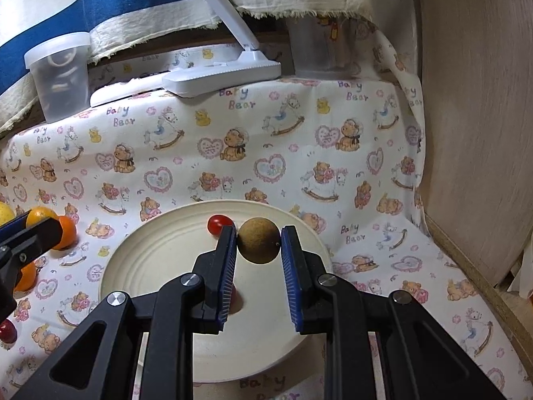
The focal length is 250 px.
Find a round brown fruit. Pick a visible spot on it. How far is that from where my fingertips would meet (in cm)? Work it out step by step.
Where the fingertips would meet: pixel (260, 237), depth ≈ 12.9 cm
Round brown fruit: pixel (259, 236), depth ≈ 11.7 cm
Forward = object depth - fingertip depth = 11.7 - 12.9 = -1.2 cm
Right of the fingertips ≈ -0.1 cm
Down from the fingertips ≈ -0.4 cm
Straight-line distance = √(forward² + right² + down²) = √((-1.2)² + (-0.1)² + (-0.4)²) = 1.3 cm
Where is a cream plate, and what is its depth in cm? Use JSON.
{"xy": [259, 336], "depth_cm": 14.7}
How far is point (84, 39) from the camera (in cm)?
22.9
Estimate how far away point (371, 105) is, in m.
0.261
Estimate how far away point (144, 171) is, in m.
0.268
